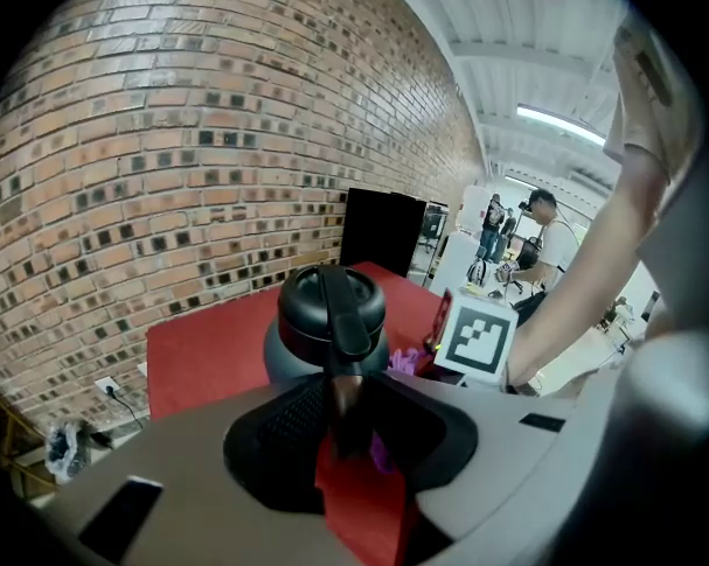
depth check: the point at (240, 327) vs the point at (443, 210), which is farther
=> The point at (443, 210)
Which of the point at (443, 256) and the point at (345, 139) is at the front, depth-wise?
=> The point at (345, 139)
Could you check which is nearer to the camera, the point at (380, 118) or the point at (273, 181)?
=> The point at (273, 181)
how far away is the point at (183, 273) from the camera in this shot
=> 17.9 inches
